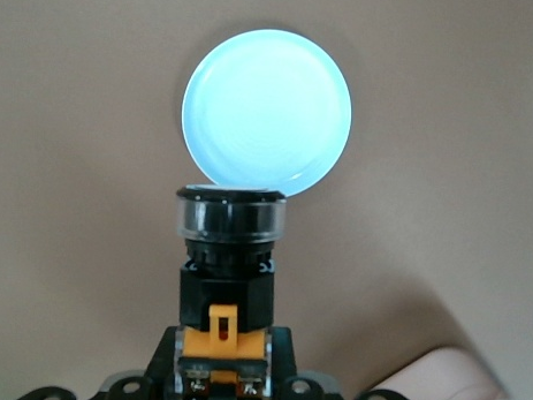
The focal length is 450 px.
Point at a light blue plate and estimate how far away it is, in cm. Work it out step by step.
Position in the image: (267, 99)
Edge pixels: (184, 96), (350, 123)
Span in the image = sqrt((350 - 184)^2 + (123 - 96)^2) = 168 px
True span ≈ 18.5 cm
Distance = focal length * true span / span in the image = 450 * 18.5 / 168 = 49.6 cm
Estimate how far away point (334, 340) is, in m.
0.620
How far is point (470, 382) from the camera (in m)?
0.541
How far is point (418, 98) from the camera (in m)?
0.512
